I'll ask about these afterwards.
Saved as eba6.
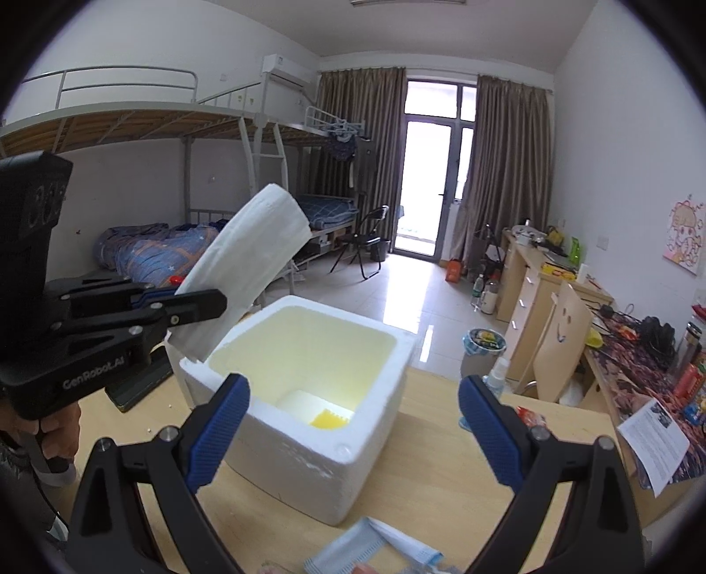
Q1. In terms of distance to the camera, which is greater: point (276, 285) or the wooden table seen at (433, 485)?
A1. point (276, 285)

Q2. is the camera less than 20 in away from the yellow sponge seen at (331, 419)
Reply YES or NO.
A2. YES.

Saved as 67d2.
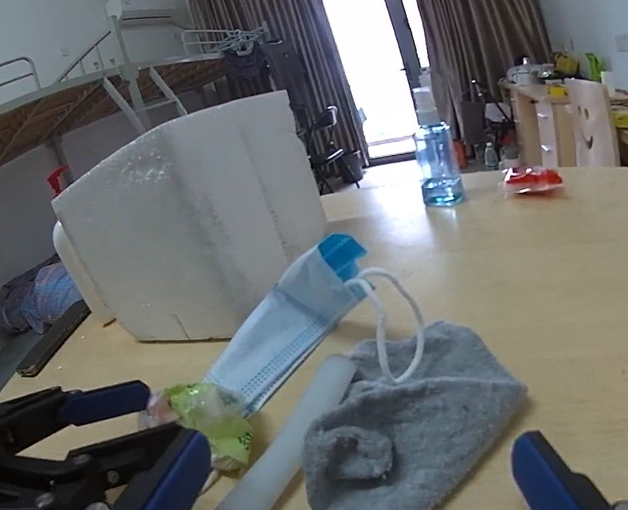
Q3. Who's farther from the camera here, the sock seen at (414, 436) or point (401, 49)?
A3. point (401, 49)

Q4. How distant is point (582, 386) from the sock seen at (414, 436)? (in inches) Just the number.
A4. 3.5

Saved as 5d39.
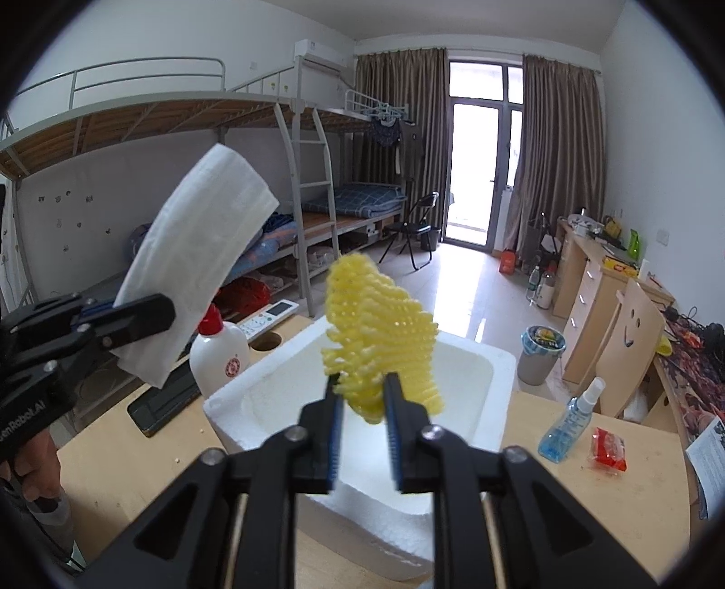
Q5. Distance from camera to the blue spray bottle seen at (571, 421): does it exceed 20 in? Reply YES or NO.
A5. NO.

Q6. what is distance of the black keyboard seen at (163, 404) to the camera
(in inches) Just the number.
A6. 12.4

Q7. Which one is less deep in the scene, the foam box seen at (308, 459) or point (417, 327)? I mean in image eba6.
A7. foam box seen at (308, 459)

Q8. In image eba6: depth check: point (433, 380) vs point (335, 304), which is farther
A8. point (335, 304)

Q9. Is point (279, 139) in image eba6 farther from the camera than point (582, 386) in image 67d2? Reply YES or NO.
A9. YES.

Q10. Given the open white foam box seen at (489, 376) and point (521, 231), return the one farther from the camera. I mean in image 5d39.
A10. point (521, 231)

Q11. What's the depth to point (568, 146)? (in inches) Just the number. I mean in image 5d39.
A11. 82.7

